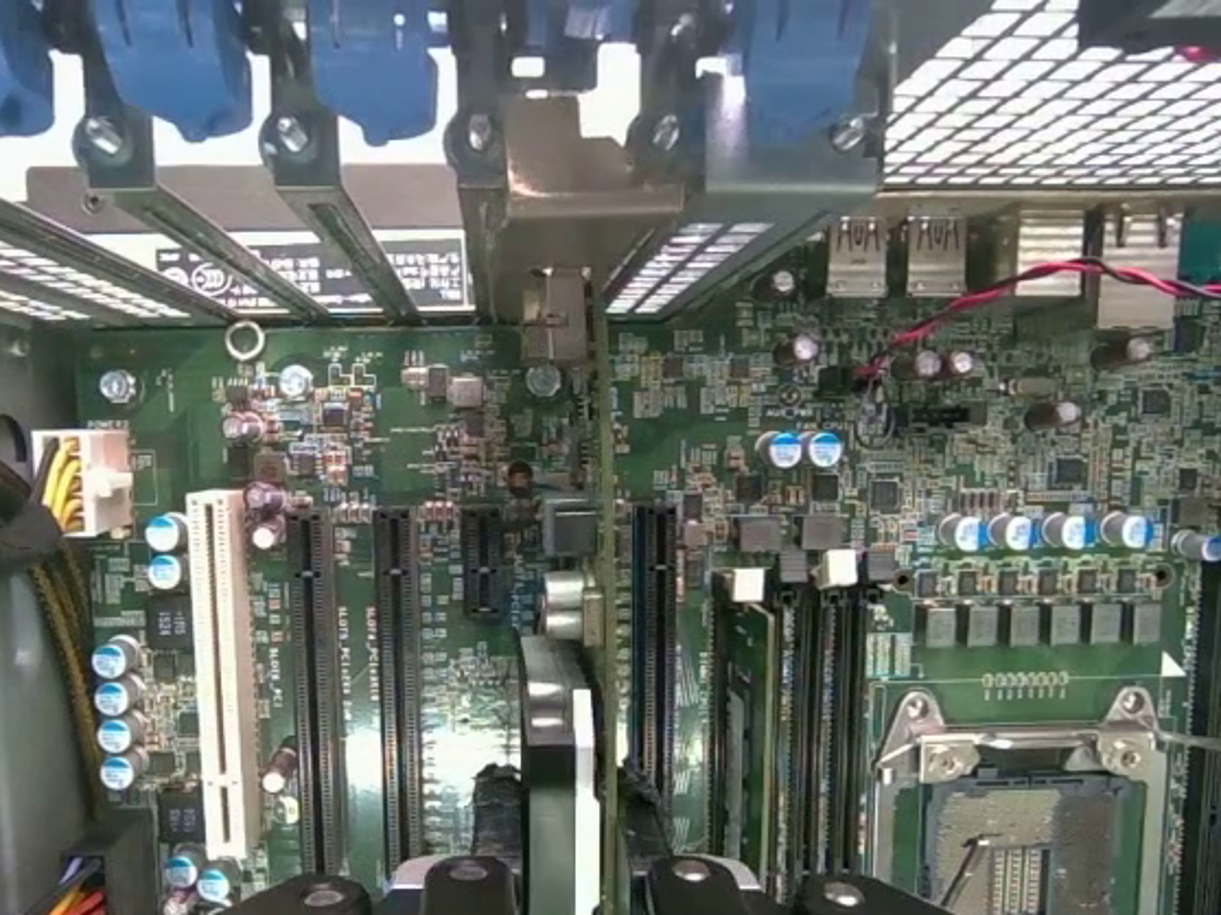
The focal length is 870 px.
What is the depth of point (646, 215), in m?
0.104
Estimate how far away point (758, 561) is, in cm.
21.2
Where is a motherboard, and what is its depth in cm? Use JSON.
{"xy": [882, 611], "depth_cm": 21.2}
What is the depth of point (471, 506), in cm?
20.4
